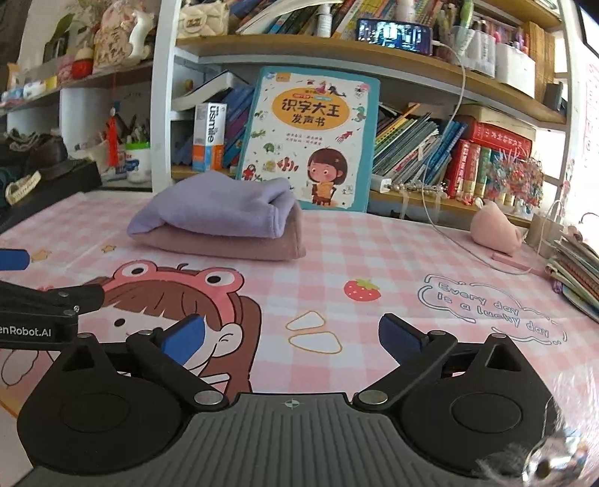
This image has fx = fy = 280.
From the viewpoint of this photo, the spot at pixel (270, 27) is 0.45m away.
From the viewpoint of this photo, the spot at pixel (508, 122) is 0.46m away.
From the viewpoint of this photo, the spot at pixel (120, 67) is 0.46m away.
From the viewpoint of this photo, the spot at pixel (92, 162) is 0.54m away.
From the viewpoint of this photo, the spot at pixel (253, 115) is 0.49m away.
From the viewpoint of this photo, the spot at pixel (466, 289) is 0.28m away.
